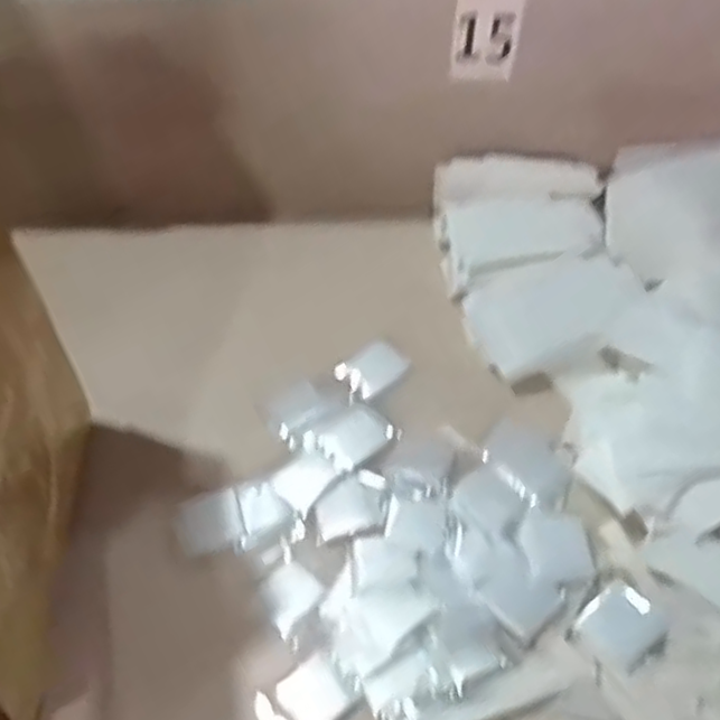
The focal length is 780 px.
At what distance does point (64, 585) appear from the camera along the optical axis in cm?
49.8

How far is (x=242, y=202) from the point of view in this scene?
2.326ft

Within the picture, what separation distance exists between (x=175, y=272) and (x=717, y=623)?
55.9 centimetres

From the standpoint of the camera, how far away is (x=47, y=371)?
491 millimetres

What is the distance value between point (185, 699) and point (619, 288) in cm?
40.8

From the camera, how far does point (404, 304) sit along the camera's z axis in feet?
2.44

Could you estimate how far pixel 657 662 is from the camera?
0.44 metres

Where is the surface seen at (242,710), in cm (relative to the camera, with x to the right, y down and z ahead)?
(-6.7, 20.1, 44.8)

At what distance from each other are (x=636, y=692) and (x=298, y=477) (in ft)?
0.81

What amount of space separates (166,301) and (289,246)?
5.34 inches

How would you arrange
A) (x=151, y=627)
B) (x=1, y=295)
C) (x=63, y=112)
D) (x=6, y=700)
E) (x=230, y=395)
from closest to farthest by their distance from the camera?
1. (x=6, y=700)
2. (x=1, y=295)
3. (x=151, y=627)
4. (x=63, y=112)
5. (x=230, y=395)

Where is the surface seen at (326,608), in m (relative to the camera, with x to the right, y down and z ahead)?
(-0.021, 0.152, 0.479)

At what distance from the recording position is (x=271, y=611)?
19.18 inches

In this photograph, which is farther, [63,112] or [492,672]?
[63,112]

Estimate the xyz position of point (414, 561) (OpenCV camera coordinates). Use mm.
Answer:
(34, 125, 485)

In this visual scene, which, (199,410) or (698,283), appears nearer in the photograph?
(698,283)

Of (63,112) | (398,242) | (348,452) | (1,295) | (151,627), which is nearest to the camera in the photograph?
(1,295)

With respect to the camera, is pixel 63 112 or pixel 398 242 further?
pixel 398 242

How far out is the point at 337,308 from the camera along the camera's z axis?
30.29 inches

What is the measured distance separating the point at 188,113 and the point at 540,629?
1.581 ft

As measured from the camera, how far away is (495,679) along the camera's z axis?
446mm

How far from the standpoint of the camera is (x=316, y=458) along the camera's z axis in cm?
54.6

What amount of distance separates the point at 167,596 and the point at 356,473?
0.476 feet
